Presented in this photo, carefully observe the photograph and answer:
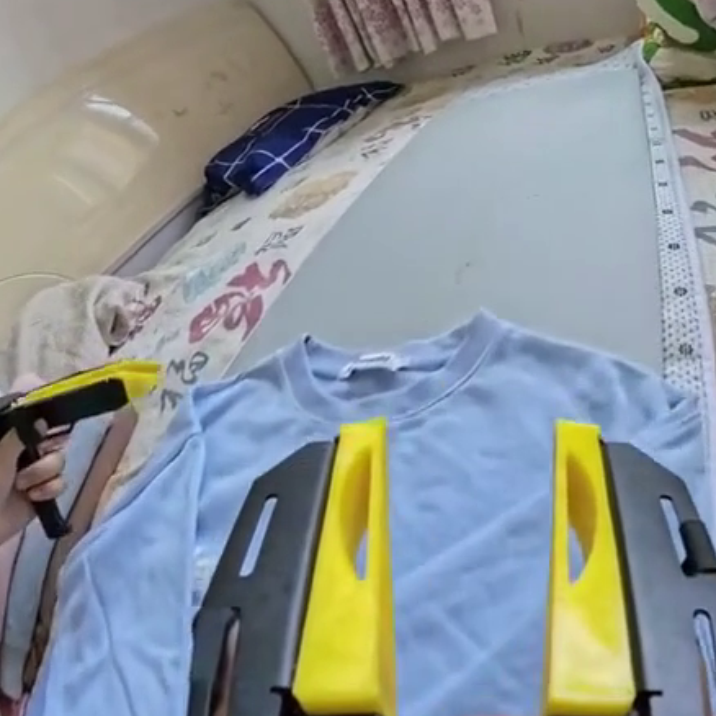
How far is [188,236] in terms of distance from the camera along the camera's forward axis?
4.804 feet

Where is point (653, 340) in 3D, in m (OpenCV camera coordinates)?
(0.250, -0.023, 0.342)

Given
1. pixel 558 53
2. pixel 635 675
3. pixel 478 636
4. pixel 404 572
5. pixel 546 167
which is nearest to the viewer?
pixel 635 675

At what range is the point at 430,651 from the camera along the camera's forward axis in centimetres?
24.2

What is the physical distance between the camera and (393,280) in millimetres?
607

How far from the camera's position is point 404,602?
276mm

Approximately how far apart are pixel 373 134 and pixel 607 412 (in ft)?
4.228

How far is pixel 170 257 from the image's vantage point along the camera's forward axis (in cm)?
135.9

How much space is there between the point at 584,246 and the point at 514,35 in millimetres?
1569

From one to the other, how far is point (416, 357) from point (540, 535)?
0.235 metres

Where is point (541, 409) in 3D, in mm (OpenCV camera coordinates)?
(141, 38, 333)

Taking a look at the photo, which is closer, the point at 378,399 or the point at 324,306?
the point at 378,399

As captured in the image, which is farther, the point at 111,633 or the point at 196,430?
the point at 196,430

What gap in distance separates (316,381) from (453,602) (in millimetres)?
292

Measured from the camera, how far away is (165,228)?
1.629 meters

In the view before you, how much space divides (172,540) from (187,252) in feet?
3.328

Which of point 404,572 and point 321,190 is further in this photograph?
point 321,190

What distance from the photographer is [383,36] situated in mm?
1636

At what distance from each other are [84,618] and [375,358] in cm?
42.4

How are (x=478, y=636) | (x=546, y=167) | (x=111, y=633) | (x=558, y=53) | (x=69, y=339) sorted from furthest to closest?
(x=558, y=53) > (x=69, y=339) > (x=546, y=167) > (x=111, y=633) > (x=478, y=636)

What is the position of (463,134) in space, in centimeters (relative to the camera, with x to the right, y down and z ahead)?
(20.8, -49.5, 94.6)

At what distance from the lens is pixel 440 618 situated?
255mm

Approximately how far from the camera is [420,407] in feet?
1.316
